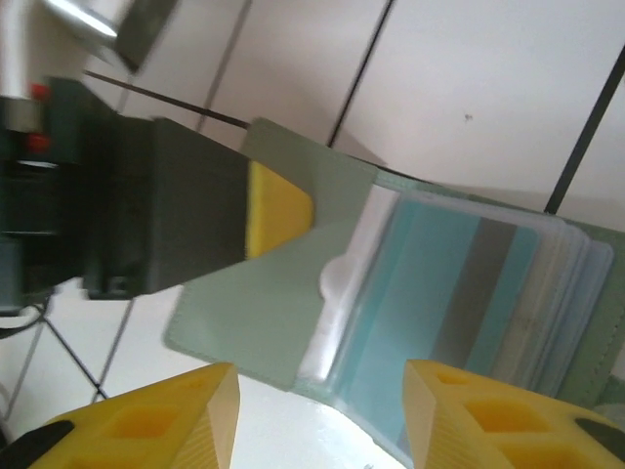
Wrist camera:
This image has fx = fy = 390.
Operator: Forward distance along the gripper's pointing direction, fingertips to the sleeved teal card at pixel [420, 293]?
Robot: Approximately 5cm.
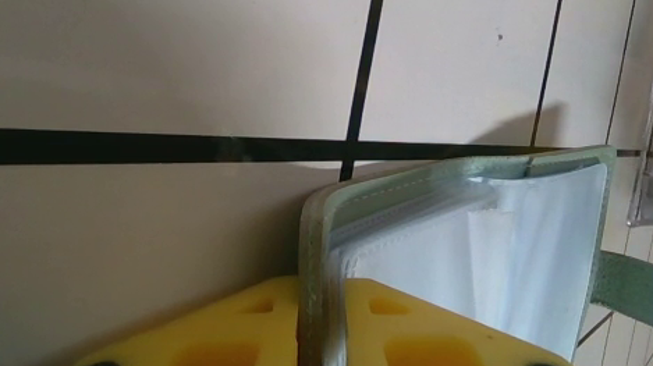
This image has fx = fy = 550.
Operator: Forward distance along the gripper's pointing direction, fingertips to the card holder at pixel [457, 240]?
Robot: Approximately 3cm.
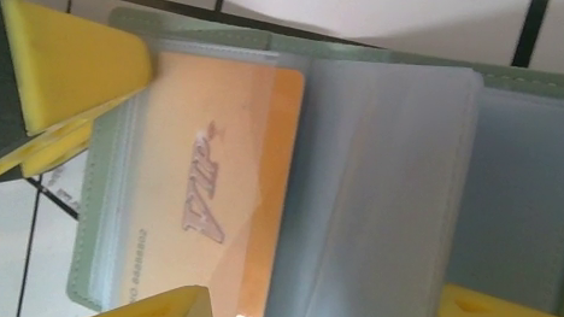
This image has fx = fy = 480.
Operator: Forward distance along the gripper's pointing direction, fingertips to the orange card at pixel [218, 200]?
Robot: Approximately 4cm.
